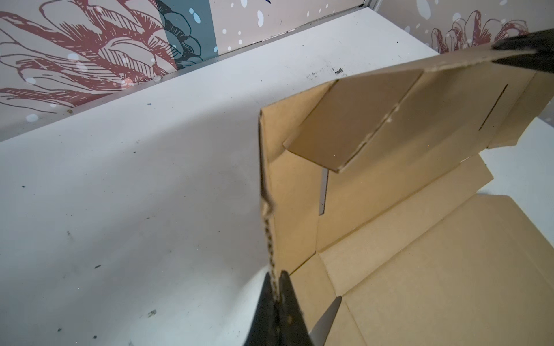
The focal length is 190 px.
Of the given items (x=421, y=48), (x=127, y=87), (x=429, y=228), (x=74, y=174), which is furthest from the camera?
(x=421, y=48)

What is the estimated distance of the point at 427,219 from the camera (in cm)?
25.8

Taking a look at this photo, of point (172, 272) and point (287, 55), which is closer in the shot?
point (172, 272)

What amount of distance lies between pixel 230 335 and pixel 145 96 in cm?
31.3

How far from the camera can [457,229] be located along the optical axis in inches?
10.28

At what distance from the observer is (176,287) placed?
19.1 centimetres

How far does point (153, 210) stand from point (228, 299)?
124 millimetres

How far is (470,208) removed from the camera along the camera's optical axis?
281 mm

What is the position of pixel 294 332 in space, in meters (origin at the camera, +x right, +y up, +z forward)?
(0.006, -0.048, 0.061)

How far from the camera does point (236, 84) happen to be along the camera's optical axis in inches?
13.38

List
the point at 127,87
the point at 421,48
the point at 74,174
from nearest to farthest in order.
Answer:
the point at 74,174
the point at 127,87
the point at 421,48

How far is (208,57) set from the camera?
15.22 inches

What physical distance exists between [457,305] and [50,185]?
0.47 metres

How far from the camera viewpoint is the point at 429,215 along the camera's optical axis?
0.26m

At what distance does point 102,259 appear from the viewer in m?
0.19

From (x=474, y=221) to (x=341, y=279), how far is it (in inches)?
8.63

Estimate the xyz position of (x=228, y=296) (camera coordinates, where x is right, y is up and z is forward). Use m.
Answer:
(-0.047, -0.120, 0.195)

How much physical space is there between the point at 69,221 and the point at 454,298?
42.1cm

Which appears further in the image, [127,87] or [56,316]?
[127,87]

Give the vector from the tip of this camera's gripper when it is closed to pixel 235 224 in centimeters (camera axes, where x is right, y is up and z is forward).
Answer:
(-4.6, -1.0, 13.5)

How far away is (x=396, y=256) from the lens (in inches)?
9.12

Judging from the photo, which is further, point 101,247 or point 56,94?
point 56,94

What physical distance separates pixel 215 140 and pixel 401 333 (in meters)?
0.30

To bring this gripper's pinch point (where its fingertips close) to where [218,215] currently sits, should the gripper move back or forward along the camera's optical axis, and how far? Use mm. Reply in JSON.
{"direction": "forward", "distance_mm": 136}

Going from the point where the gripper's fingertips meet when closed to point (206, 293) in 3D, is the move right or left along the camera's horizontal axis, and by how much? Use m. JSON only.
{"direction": "left", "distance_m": 0.068}

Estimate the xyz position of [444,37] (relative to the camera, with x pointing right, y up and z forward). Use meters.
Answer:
(0.488, 0.354, 0.562)

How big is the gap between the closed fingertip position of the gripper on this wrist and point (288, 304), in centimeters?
2.4
